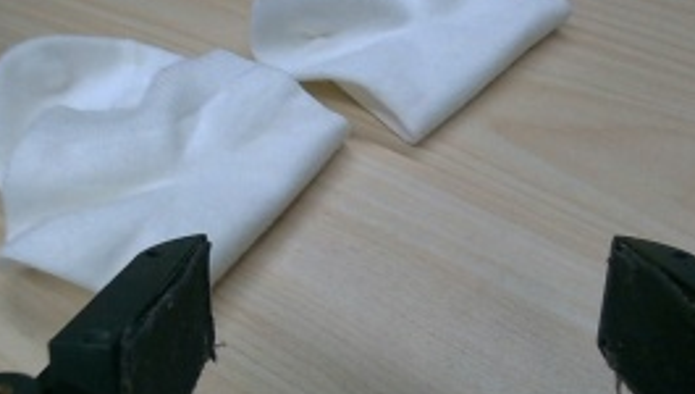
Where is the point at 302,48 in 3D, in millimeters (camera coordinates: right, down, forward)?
(-15, -49, 193)

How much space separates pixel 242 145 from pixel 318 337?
5.9 cm

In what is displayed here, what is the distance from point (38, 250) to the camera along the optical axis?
0.478ft

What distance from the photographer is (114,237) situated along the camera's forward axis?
0.153 metres

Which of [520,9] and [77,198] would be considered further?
[520,9]

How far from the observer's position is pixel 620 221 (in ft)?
0.520

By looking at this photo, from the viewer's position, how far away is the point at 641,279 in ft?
0.270

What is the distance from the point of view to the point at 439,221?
16.2 cm

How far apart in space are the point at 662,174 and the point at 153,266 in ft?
0.490

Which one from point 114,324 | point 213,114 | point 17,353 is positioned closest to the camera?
point 114,324

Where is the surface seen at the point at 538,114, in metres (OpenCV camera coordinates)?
(0.062, -0.027, 0.186)

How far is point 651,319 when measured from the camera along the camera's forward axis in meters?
0.080

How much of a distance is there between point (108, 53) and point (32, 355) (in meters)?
0.106

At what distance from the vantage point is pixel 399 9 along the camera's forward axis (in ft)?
0.644

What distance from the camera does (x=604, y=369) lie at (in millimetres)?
133

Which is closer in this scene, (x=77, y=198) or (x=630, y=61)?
(x=77, y=198)

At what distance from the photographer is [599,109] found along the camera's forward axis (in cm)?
18.6

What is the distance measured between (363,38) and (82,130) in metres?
0.092

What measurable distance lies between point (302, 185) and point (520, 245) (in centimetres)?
6.4

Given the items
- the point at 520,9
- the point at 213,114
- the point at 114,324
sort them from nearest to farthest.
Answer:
the point at 114,324 → the point at 213,114 → the point at 520,9

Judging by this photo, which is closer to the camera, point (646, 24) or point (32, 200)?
point (32, 200)

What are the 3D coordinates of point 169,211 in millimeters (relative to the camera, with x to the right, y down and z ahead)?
(-49, 4, 156)

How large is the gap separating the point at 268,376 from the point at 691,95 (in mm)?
161
